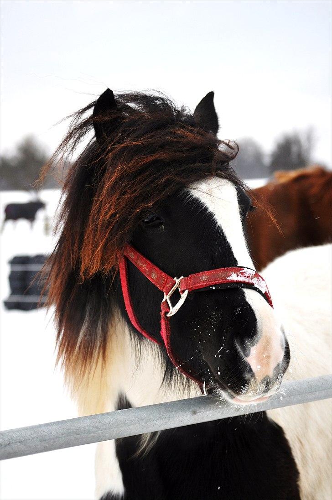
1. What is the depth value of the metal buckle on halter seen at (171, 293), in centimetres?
84.8 cm, roughly.
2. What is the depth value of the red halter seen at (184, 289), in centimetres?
83.7 cm, roughly.
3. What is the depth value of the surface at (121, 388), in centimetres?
104.6 cm, roughly.
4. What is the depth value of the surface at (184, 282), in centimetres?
83.5 cm, roughly.
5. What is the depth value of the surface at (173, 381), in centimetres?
97.4 cm, roughly.
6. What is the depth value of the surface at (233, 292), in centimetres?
81.1 cm, roughly.
